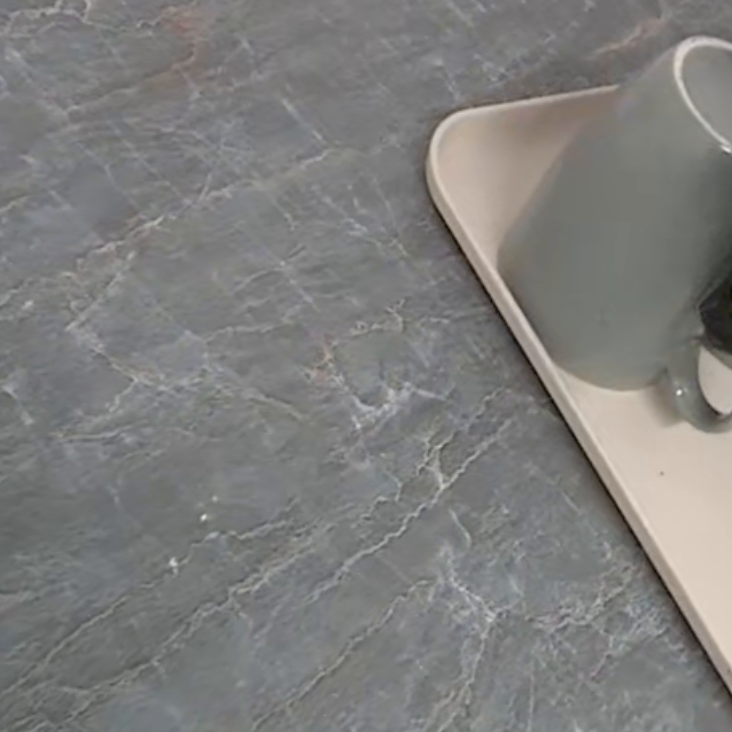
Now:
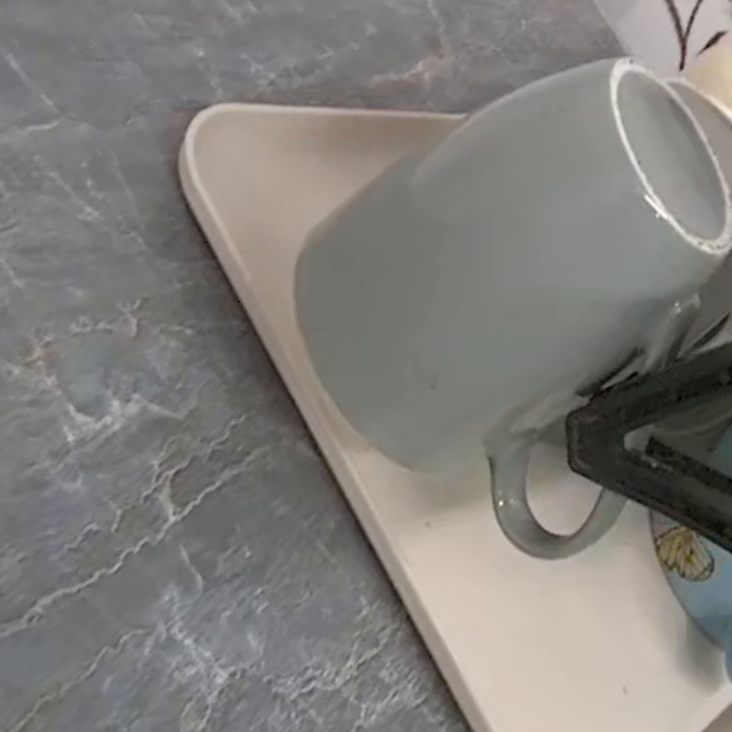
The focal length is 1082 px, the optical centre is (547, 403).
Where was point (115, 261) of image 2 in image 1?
[380, 268]
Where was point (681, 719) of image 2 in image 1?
out of view
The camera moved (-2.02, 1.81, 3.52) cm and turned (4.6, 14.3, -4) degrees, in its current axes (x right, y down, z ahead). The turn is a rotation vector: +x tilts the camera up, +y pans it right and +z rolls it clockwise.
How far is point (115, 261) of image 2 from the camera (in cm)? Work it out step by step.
In image 1: (380, 268)
Lens distortion: small, but non-square pixels can throw off triangulation
Estimated depth ≈ 32.5 cm
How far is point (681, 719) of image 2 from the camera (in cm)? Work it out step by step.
In image 1: out of view, so can't triangulate
Estimated depth ≈ 38.8 cm
